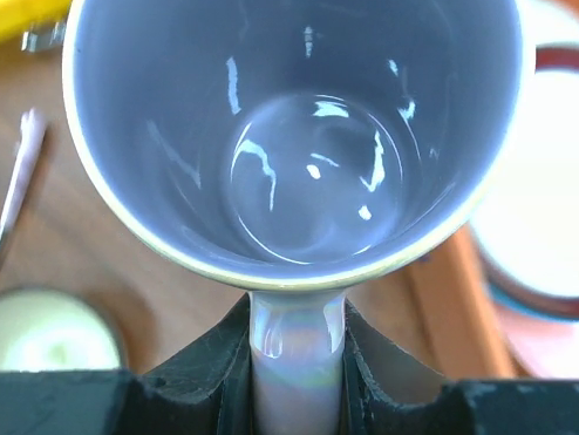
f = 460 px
Roughly how much farther back than the surface at column 482, row 79 is the surface at column 544, row 88 in inches?
Answer: About 10.0 inches.
Roughly how much farther back than the surface at column 261, row 403 is the surface at column 16, row 80 in inches?
Answer: About 12.5 inches.
Roughly how much farther back than the surface at column 558, row 383 is the surface at column 571, row 373 in inches?
Answer: About 11.5 inches.
How much is the distance from the surface at column 261, row 403 to the surface at column 558, row 383 in inches?
Answer: About 2.9 inches.
The surface at column 195, row 169 to the surface at column 544, row 88, how far in inches?
Answer: About 12.8 inches.
